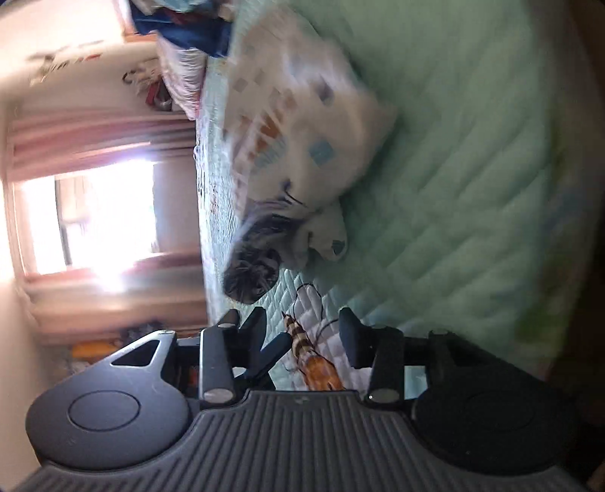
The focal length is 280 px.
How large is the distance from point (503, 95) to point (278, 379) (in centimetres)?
33.1

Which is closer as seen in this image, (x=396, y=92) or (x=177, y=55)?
(x=396, y=92)

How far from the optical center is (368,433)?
0.04 m

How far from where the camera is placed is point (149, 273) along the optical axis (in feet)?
7.63

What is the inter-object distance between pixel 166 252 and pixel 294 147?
102.88 inches

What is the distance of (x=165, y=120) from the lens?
2007 millimetres

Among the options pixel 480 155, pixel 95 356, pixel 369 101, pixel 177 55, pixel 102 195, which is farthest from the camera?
pixel 102 195

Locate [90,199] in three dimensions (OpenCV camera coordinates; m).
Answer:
(-2.360, -0.521, 2.470)

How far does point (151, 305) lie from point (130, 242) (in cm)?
74.8

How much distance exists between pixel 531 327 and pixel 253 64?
0.21 m

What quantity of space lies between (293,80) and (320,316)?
14.4cm

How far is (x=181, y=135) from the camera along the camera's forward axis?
7.024ft

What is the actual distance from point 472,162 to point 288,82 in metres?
0.10

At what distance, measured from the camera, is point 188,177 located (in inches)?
92.81

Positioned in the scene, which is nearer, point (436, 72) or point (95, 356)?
point (436, 72)

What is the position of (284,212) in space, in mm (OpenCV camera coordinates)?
(-9, -17, 137)

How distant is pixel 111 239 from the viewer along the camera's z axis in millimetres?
2551

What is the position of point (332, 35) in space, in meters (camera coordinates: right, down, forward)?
(0.017, -0.120, 0.128)

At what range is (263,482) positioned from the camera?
0.110 ft

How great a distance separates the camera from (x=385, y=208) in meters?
0.12

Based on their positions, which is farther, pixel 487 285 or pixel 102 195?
pixel 102 195

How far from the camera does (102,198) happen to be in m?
2.49

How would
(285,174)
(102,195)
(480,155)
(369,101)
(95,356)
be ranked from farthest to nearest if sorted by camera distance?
(102,195) > (95,356) > (285,174) > (369,101) > (480,155)
